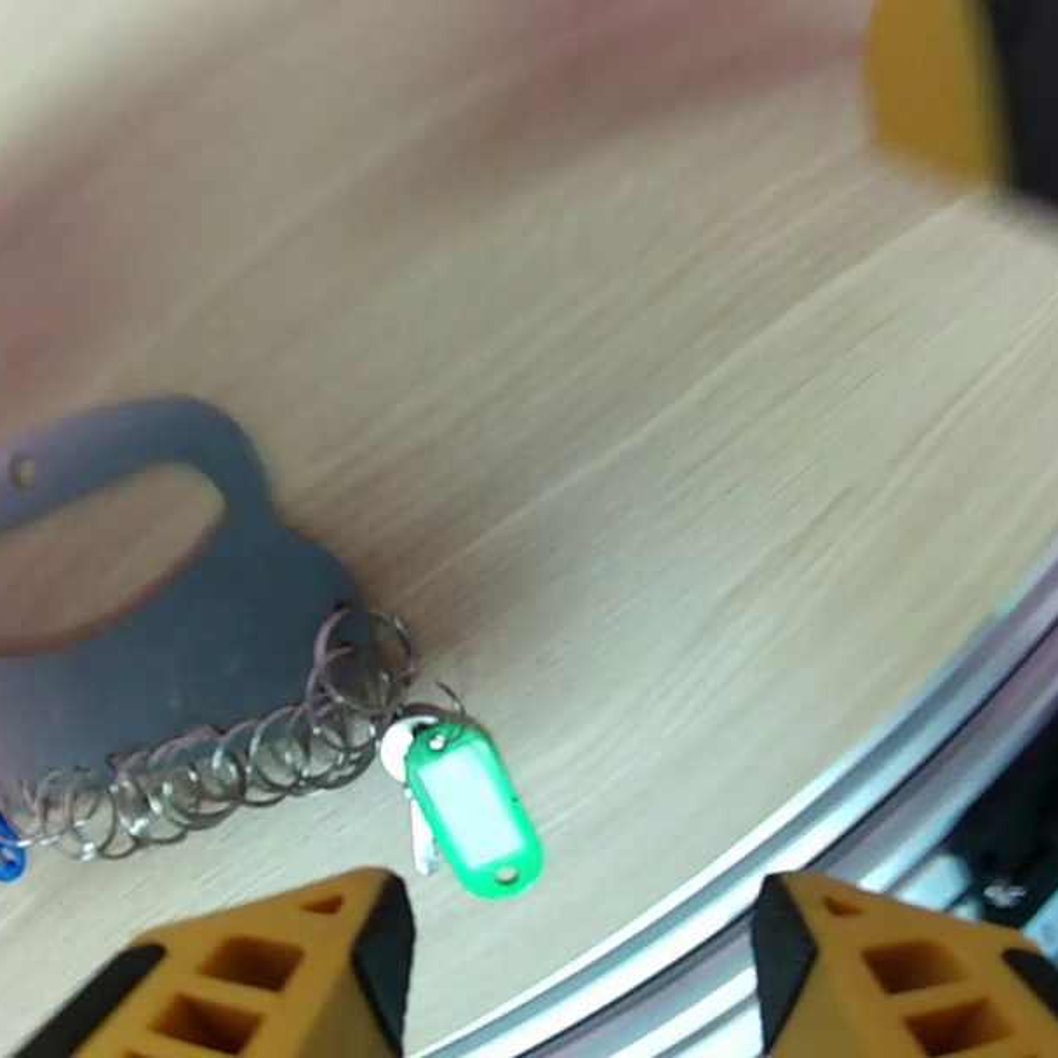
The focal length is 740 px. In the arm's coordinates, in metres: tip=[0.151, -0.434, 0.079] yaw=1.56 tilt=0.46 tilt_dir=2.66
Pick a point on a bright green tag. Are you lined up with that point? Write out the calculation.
Bright green tag: at (455, 773)
Spot straight below the gripper: (516, 736)
Offset right in the picture ≈ -0.015 m
Offset up in the picture ≈ -0.007 m
Picture right, in the arm's axes = (cos(yaw), sin(yaw)) = (cos(1.56), sin(1.56)) = (0.011, 1.000)
Picture up, in the arm's axes = (-sin(yaw), cos(yaw)) = (-1.000, 0.011)
Move = offset right * picture right + offset up * picture up = -0.015 * (0.011, 1.000) + (-0.007) * (-1.000, 0.011) = (0.007, -0.015) m
Goal = tip + move = (0.151, -0.434) + (0.007, -0.015) = (0.158, -0.449) m
Length of the move = sqrt(0.007^2 + (-0.015)^2) = 0.017 m
Lined up (within 0.02 m)? 0.017 < 0.02, so yes
